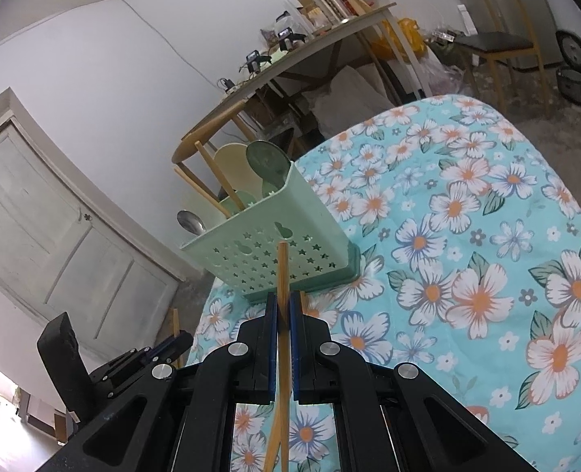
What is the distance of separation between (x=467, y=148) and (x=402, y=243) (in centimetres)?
17.6

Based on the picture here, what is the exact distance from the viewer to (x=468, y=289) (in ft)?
0.59

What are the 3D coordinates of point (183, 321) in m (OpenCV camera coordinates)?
(-0.673, 0.542, 1.409)

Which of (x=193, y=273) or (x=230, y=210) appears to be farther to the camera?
(x=193, y=273)

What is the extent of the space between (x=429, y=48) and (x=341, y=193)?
5.787ft

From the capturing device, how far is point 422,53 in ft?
3.90

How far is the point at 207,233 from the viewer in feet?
0.89

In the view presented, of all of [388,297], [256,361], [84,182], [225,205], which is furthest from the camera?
[84,182]

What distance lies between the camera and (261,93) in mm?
1694

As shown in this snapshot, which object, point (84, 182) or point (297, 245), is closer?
point (297, 245)

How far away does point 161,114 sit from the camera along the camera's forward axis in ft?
5.42

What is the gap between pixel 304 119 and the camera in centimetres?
142.2

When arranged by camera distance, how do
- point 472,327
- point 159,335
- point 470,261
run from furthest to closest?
point 159,335 > point 470,261 > point 472,327

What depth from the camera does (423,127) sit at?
0.36 metres

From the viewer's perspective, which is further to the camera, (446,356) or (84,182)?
(84,182)

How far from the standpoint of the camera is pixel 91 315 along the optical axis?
1.13 meters

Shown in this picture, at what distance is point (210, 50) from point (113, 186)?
5.442 feet

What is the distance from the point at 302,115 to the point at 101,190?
4.549 ft

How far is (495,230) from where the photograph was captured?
18.7 cm

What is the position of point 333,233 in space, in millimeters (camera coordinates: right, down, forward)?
(47, -2, 266)

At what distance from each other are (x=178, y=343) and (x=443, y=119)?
502mm

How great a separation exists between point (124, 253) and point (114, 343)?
63.1 cm

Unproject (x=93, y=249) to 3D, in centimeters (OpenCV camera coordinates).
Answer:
(-129.5, 8.5, 126.4)
